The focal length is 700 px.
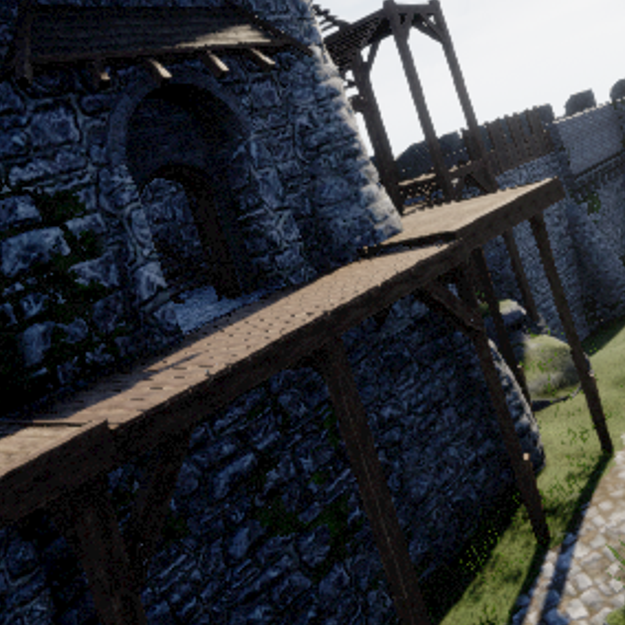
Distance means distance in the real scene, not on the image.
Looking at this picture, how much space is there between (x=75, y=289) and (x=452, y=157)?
974 inches

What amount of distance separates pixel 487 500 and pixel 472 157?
1465 cm

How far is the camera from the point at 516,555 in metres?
14.0

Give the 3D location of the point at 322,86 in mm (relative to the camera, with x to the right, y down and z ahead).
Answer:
(212, -4946, 14630)

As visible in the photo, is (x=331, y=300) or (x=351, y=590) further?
(x=351, y=590)

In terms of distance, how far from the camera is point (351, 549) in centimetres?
1275

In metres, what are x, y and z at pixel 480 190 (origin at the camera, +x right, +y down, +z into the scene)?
(6.12, -4.59, 25.31)

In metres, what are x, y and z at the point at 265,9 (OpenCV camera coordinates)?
(-1.00, -6.40, 13.87)

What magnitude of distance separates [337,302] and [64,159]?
4664 mm

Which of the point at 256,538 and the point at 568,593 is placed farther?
the point at 568,593

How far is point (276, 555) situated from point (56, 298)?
516cm

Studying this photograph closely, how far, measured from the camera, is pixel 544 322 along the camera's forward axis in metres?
26.1

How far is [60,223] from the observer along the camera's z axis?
1035 centimetres

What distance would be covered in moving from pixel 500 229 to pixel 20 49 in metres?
9.37

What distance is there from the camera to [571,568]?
1301cm

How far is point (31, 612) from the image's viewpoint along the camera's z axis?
349 inches

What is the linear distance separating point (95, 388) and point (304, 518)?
4.27 m

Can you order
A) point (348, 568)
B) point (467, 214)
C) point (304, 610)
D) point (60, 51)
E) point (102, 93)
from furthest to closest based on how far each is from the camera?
point (467, 214) → point (348, 568) → point (304, 610) → point (102, 93) → point (60, 51)

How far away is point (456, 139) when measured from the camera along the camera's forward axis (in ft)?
108

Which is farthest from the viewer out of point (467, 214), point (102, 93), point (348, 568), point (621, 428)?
point (621, 428)

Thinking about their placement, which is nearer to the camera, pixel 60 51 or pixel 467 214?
pixel 60 51

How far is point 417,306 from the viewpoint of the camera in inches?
594

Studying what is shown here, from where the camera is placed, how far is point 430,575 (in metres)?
14.0
